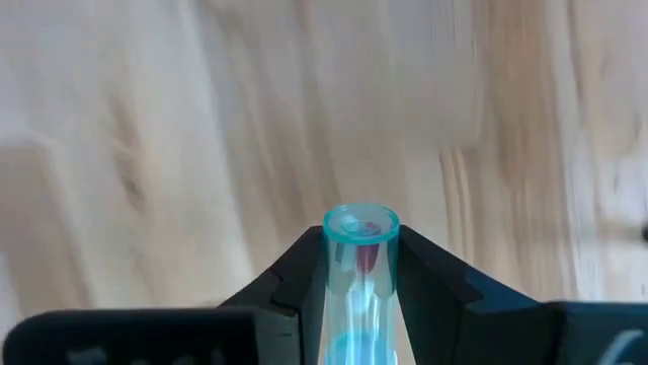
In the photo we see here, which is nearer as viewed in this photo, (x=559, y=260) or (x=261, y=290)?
(x=261, y=290)

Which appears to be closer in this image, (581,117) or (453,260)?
(453,260)

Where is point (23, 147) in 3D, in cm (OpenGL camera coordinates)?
(-15.8, 1.8, -16.6)

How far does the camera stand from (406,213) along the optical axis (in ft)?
0.541

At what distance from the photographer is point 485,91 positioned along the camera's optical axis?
0.159 metres

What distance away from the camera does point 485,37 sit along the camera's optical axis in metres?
0.156

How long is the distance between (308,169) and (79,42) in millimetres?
130

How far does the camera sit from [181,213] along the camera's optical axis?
168mm

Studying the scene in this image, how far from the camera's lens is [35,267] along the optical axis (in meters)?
0.172

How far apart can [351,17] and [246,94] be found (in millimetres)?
63

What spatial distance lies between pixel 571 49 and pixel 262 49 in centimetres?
14.9

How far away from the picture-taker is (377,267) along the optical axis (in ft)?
0.311

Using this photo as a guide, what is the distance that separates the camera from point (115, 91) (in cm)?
16.3

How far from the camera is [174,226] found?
16.8cm

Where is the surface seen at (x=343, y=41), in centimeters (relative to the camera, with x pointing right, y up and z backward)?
(0.6, 6.8, -15.8)

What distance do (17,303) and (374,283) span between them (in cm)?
19.9

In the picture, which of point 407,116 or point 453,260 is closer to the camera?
point 453,260

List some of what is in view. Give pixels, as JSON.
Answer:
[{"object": "clear blue bottle", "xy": [359, 279]}]
